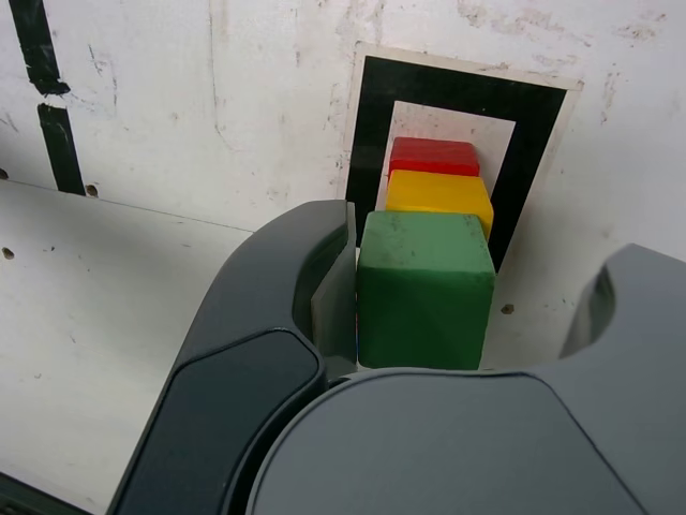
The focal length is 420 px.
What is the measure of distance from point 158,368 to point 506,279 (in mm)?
282

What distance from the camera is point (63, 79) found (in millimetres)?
236

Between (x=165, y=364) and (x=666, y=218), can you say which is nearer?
(x=666, y=218)

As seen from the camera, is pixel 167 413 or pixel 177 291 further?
pixel 177 291

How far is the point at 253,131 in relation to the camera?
0.231m

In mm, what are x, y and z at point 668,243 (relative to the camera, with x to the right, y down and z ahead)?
(173, -8, 219)

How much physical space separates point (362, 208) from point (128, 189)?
0.151 meters

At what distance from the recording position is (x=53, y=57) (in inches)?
9.06

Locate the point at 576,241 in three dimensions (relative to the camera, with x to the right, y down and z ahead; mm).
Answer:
(130, -9, 229)

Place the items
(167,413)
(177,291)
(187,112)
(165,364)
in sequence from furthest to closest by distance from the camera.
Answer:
1. (165,364)
2. (177,291)
3. (187,112)
4. (167,413)

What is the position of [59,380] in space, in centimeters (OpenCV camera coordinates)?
(-25.8, 11.2, 38.1)

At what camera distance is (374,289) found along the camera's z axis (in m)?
0.116

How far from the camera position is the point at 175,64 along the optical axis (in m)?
0.220

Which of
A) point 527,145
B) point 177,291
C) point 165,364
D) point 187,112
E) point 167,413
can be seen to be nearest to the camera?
point 167,413

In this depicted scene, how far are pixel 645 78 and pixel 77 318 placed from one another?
1.314 feet

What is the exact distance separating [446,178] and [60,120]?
23.1cm

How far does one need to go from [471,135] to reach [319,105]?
7.9cm

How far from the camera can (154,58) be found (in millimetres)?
220

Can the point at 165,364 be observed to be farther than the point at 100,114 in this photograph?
Yes

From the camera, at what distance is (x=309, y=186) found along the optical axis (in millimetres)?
242

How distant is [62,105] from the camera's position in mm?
244

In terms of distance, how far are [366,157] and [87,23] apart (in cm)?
16.2

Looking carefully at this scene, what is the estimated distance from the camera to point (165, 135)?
242 mm
